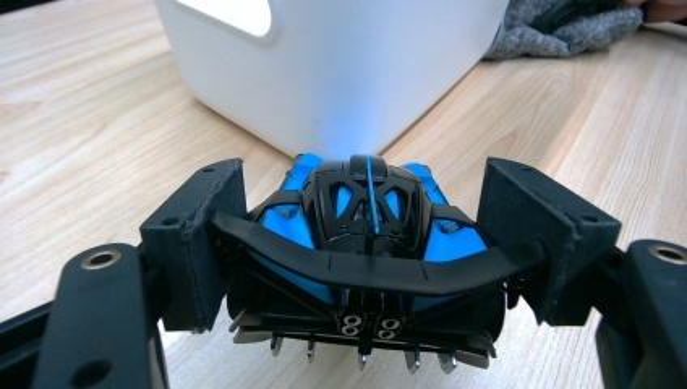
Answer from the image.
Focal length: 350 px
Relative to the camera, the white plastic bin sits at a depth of 17.1 cm.
